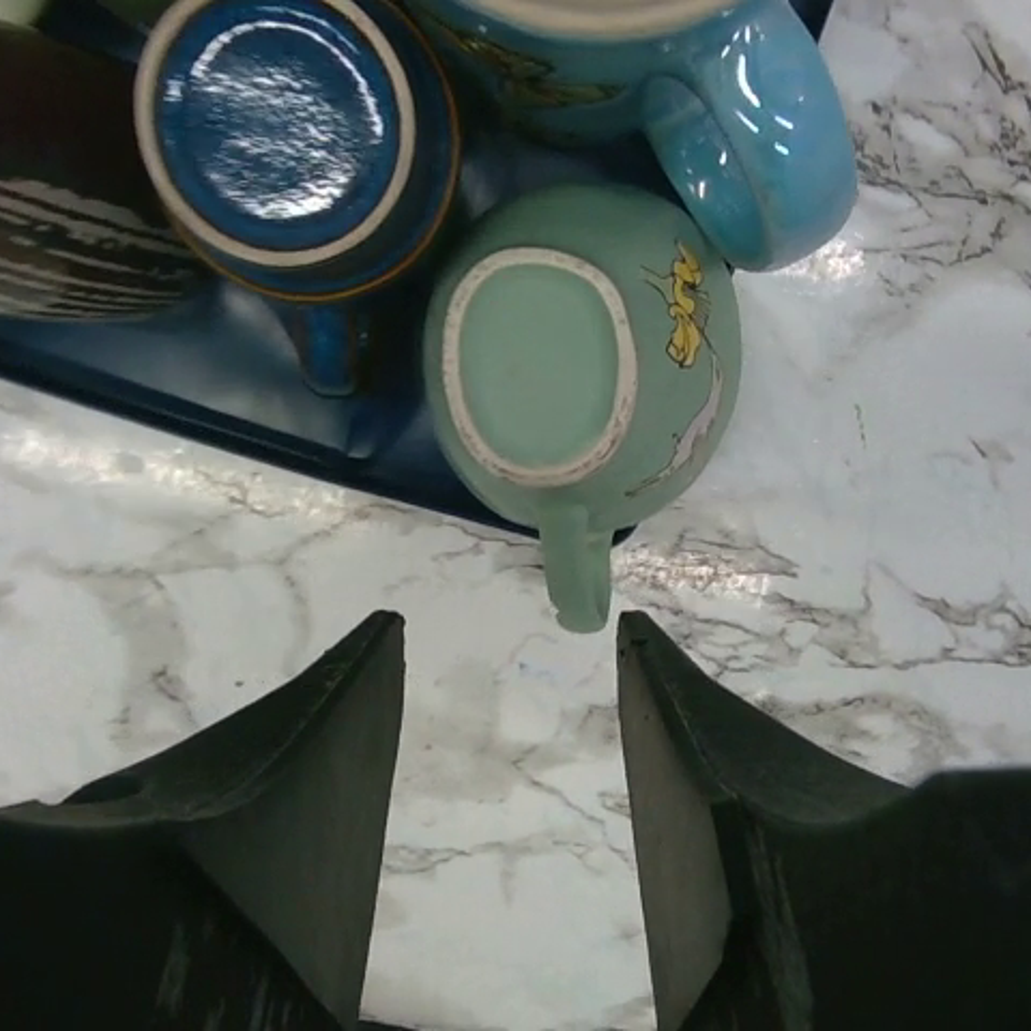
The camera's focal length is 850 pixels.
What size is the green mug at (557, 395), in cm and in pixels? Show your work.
True size ~ 8.1 cm
Opposite edges: (488, 506), (675, 207)
Size in pixels = sqrt((675 - 488)**2 + (506 - 207)**2) = 353 px
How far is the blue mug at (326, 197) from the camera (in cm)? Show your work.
True size ~ 5.5 cm
Opposite edges: (162, 197), (454, 197)
Size in pixels = 454 - 162 = 292 px
Depth = focal length * true size / size in pixels = 850 * 5.5 / 292 = 16.0 cm
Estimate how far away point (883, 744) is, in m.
0.280
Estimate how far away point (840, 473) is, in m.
0.253
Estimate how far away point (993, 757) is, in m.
0.281
